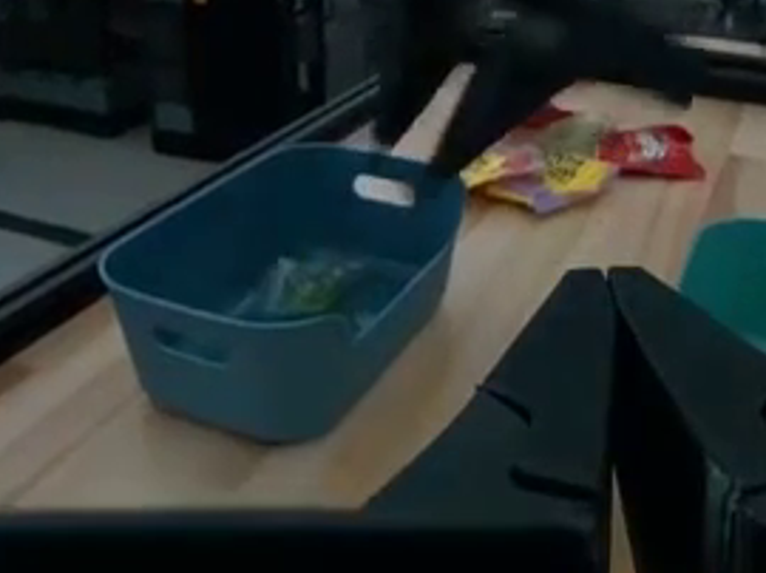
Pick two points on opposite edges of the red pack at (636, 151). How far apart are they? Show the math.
True span ≈ 6.1 cm
Endpoints: (600, 151), (690, 151)
Apparent span = 690 − 600 = 90 px
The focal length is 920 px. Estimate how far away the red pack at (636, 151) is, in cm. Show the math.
Distance = focal length × true span ÷ apparent span = 920 × 6.1 ÷ 90 = 62.4 cm
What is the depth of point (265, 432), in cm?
33.6
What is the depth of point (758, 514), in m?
0.057
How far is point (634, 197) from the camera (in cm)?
56.7
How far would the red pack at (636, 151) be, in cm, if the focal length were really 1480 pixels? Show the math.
Distance = focal length × true span ÷ apparent span = 1480 × 6.1 ÷ 90 = 100.3 cm
